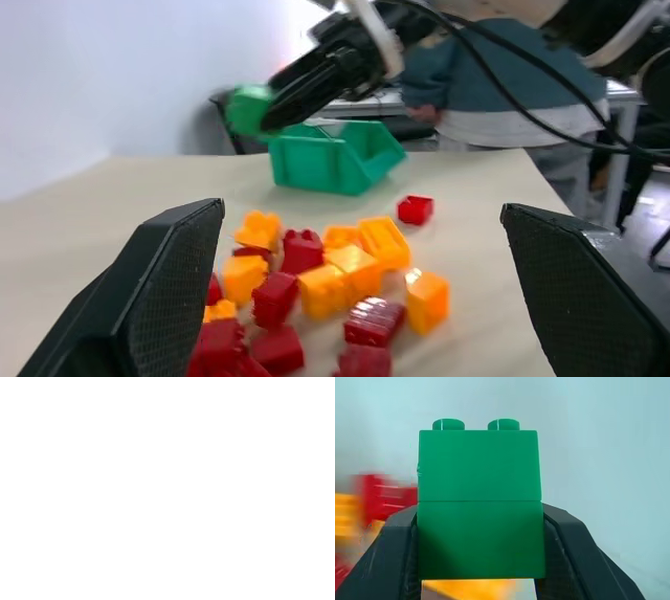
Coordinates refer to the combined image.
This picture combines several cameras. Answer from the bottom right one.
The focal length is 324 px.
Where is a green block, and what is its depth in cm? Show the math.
Position in the image: (478, 506)
Edge pixels: (419, 540), (543, 539)
Size in the image = √((543 - 419)² + (540 - 539)²) = 124 px
Real size ≈ 3.1 cm
Depth = focal length × real size / size in the image = 324 × 3.1 / 124 = 8.1 cm
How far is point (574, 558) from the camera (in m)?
0.07
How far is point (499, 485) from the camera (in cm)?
8.5
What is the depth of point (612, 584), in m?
0.06
